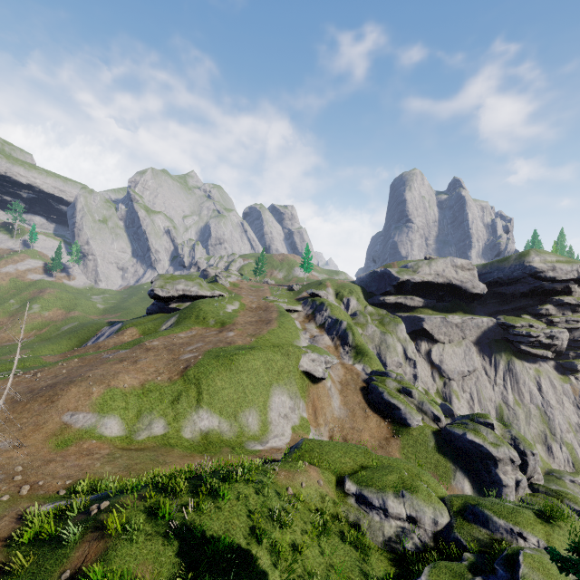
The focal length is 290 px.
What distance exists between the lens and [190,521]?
1044cm

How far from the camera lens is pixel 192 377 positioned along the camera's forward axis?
25719 mm

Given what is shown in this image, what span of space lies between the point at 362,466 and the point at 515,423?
172 ft

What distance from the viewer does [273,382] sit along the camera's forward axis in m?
27.9

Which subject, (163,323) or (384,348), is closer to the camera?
(163,323)

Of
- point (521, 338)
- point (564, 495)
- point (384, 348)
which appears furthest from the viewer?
point (521, 338)

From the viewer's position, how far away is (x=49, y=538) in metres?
10.5

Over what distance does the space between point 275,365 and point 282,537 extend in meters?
17.8

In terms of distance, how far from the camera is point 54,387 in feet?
73.0

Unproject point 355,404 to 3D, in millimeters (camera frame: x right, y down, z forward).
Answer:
(7250, 12650, 32000)

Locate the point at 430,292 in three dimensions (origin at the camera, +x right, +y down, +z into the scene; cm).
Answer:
(3177, 51, 6538)

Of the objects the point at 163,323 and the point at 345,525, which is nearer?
the point at 345,525

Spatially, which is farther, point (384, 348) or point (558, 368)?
point (558, 368)

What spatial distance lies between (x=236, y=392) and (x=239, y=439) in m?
3.80

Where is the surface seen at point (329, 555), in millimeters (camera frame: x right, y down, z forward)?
(1643, 11047, 12086)

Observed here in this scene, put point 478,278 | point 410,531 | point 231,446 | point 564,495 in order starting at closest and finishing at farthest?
point 410,531 → point 231,446 → point 564,495 → point 478,278

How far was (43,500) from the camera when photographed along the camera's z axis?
1341cm

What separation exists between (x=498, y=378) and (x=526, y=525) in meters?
54.4

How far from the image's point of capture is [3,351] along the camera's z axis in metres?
51.6

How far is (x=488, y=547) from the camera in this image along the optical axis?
13062 millimetres

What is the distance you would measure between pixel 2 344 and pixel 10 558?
65.6 meters

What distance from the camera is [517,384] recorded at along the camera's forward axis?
56.8 m

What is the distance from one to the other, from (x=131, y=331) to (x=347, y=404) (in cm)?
3186
